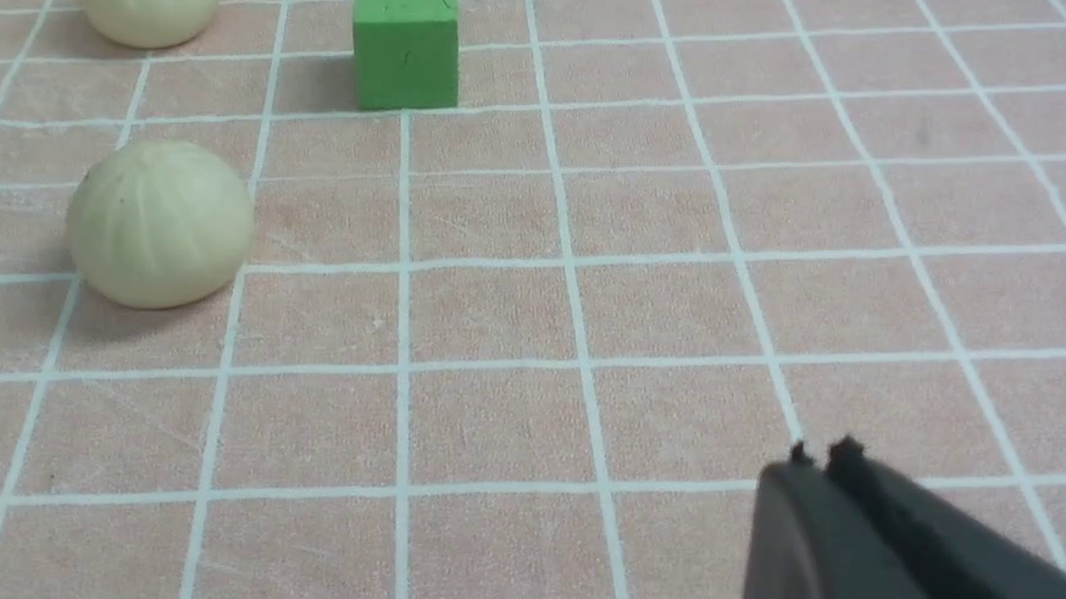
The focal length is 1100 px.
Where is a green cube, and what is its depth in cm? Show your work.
Position in the image: (407, 4)
Opposite edges: (354, 39), (457, 39)
Size in pixels = 457 - 354 = 103 px
Physical size ~ 3.6 cm
Depth = focal length * physical size / size in pixels = 1100 * 3.6 / 103 = 38.4 cm
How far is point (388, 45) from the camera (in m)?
0.381
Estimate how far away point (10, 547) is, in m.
0.271
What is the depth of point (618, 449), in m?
0.281
